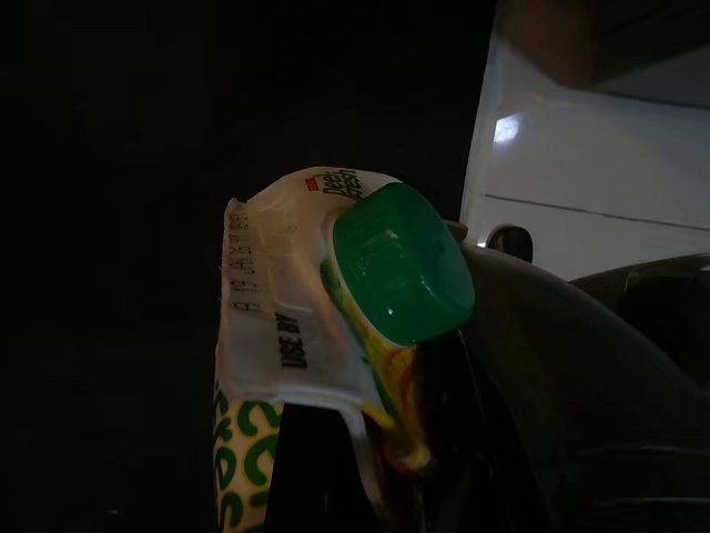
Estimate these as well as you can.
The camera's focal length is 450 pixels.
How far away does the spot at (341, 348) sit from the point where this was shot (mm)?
67 millimeters.
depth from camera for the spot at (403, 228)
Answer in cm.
It's about 6.6 centimeters away.
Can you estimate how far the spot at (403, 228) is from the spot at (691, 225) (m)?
Best guess: 0.726 meters.
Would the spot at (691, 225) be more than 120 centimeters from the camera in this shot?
No.
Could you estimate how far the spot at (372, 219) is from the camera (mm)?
Estimated at 70 millimeters.
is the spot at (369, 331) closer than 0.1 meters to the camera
Yes.
